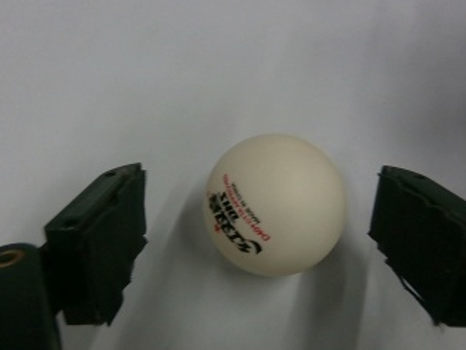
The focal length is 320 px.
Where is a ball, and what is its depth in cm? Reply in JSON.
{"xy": [275, 200], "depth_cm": 7.2}
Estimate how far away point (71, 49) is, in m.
0.14
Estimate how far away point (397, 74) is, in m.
0.15
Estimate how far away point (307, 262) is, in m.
0.08
